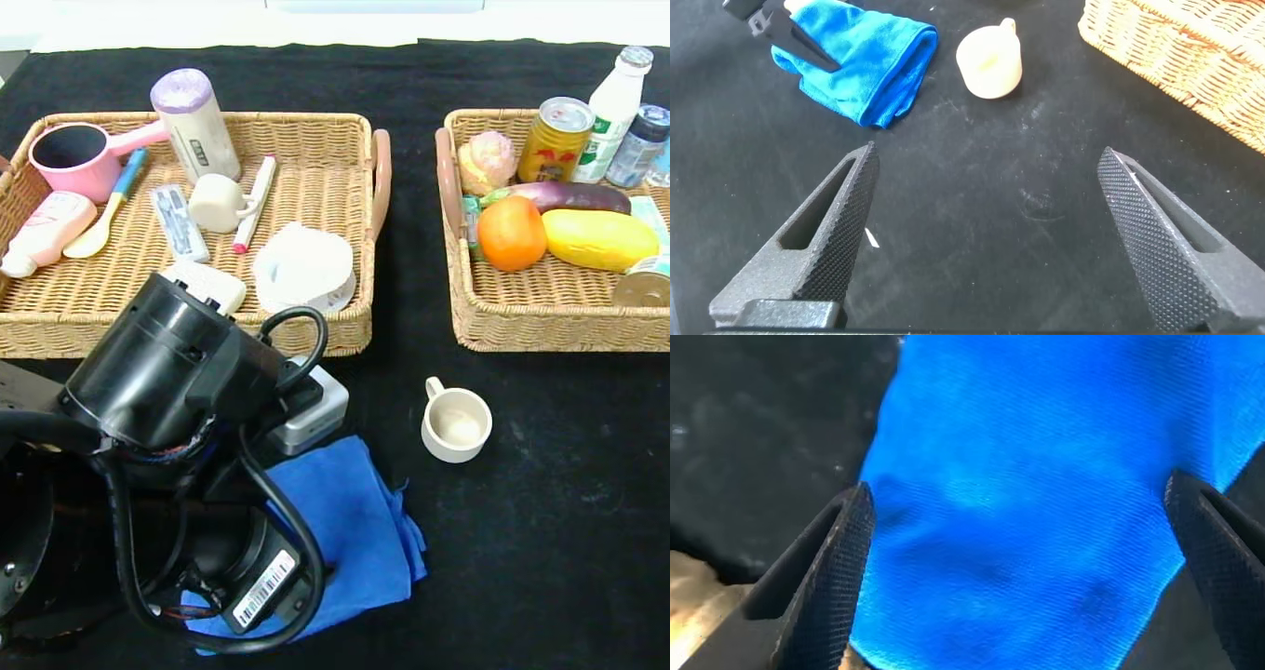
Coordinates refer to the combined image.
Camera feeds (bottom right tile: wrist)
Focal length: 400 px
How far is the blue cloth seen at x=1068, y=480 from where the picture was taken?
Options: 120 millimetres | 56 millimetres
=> 120 millimetres
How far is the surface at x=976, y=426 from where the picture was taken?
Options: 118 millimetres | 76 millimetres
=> 118 millimetres
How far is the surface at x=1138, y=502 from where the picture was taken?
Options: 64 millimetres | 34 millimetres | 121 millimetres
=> 121 millimetres
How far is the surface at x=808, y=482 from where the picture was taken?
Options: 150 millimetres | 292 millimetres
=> 150 millimetres
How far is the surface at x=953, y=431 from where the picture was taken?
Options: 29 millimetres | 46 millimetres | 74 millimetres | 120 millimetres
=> 120 millimetres
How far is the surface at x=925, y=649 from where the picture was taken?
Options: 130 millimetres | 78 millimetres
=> 130 millimetres
